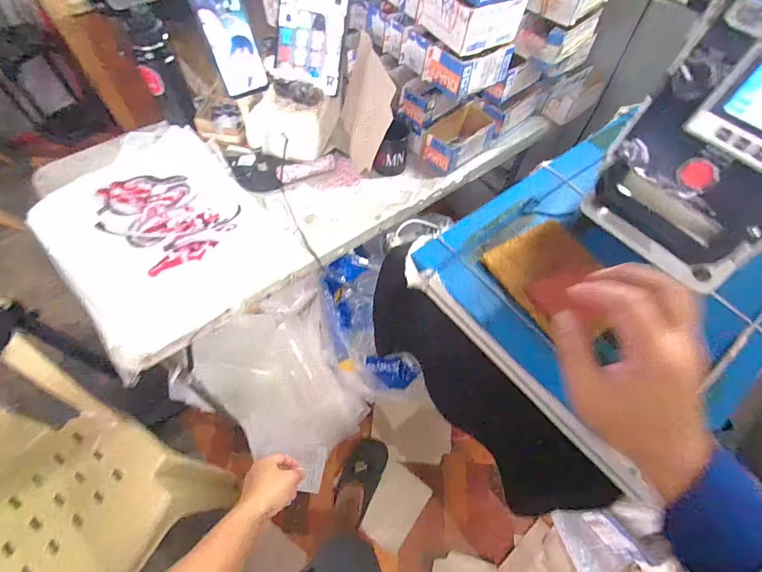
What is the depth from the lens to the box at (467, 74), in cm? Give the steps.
Edge pixels: (422, 71), (508, 70)
Actual span parallel to the image plane ~ 17.9 cm
Apparent span = sqrt((508 - 422)**2 + (71 - 70)**2) = 86 px
Focal length ~ 380 px
Depth = focal length * actual span / apparent span = 380 * 17.9 / 86 = 79.1 cm
